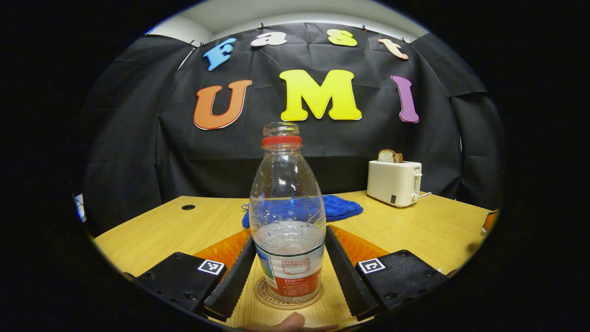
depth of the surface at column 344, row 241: 106 millimetres.
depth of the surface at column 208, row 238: 237 millimetres.
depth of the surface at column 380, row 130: 515 millimetres.
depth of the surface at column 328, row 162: 540 millimetres.
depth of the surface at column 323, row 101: 522 millimetres.
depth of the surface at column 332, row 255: 102 millimetres.
